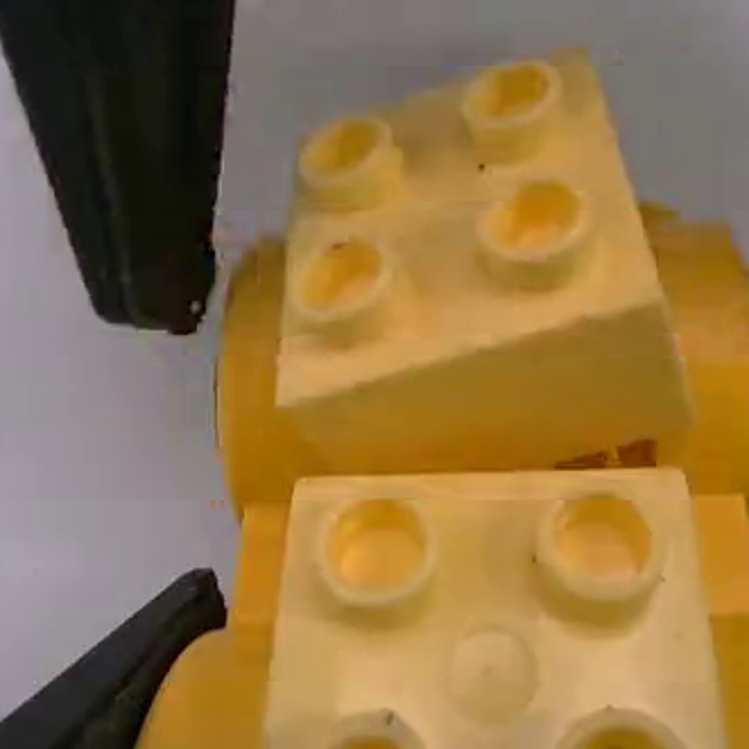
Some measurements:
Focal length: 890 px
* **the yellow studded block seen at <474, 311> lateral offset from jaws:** left: 0.1 inches
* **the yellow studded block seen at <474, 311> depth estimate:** 2.8 inches
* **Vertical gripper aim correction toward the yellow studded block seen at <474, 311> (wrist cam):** up
